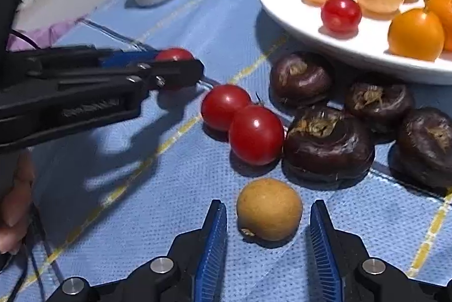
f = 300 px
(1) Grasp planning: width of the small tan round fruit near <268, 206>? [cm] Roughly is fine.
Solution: 3 centimetres
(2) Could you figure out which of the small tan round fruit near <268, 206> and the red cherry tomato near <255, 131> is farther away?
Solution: the red cherry tomato
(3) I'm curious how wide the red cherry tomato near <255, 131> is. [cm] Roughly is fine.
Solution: 3 centimetres
